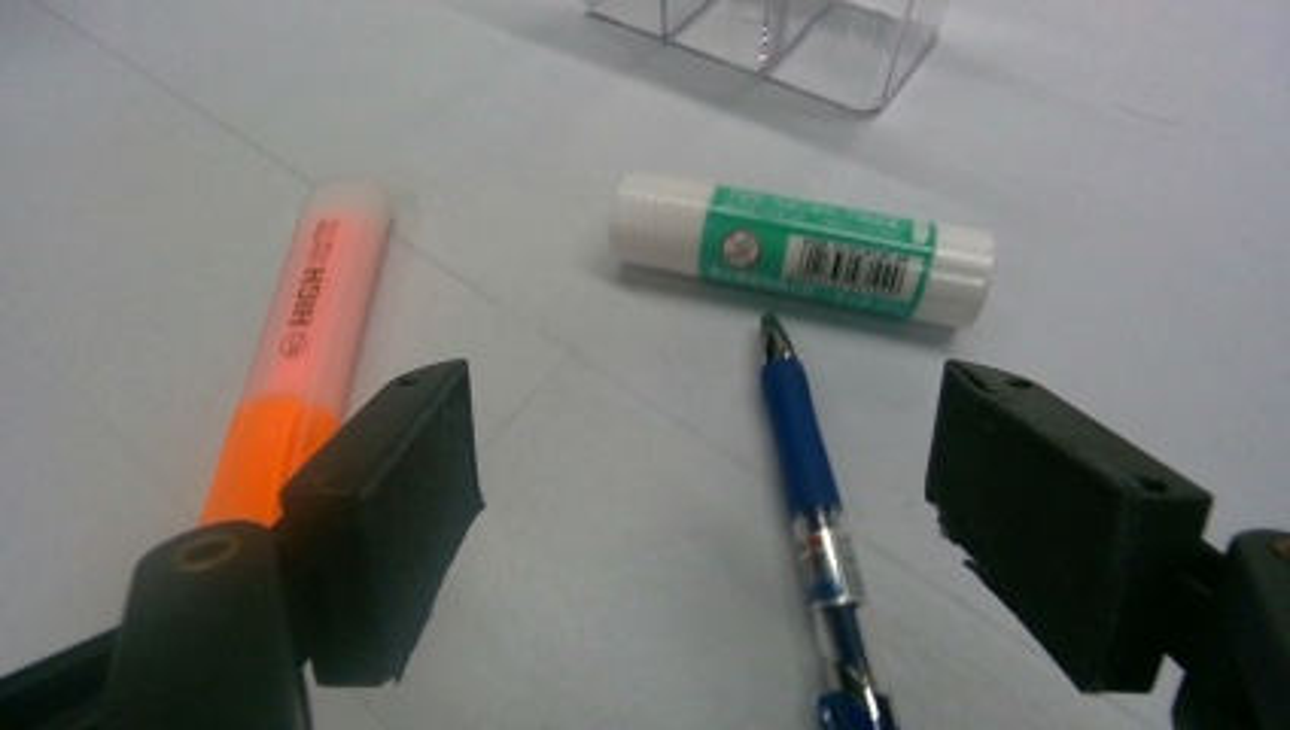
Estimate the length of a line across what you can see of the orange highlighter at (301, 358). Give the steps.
Actual size: about 2.5 cm
Edge pixels: (260, 345), (352, 376)
Size in pixels = sqrt((352 - 260)^2 + (376 - 345)^2) = 97 px
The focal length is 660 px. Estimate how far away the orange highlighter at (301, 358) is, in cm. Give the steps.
Depth = focal length * actual size / size in pixels = 660 * 2.5 / 97 = 17.0 cm
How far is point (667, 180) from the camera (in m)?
0.180
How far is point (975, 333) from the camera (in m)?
0.175
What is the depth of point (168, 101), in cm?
24.8
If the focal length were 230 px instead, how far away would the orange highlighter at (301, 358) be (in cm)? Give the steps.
Depth = focal length * actual size / size in pixels = 230 * 2.5 / 97 = 5.9 cm
